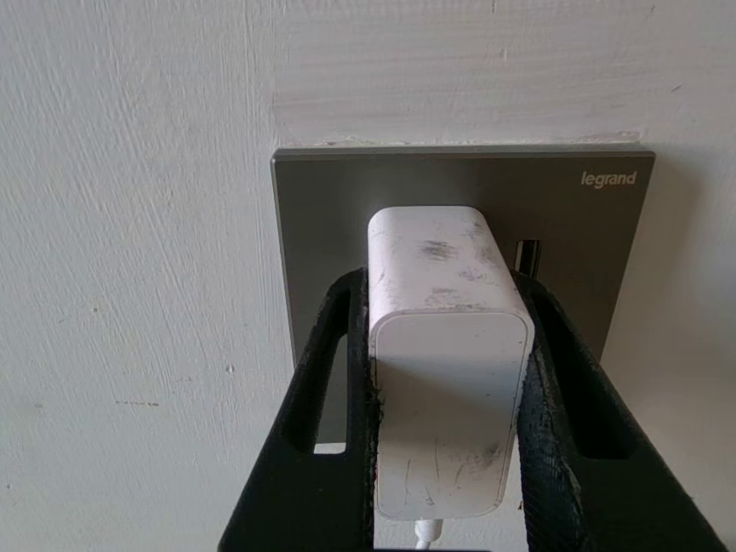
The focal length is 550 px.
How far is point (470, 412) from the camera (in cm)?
10.7
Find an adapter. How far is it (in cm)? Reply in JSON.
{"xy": [445, 358], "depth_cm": 10.0}
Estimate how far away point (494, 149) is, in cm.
12.4
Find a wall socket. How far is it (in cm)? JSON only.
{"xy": [579, 220], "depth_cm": 13.2}
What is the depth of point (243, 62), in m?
0.12
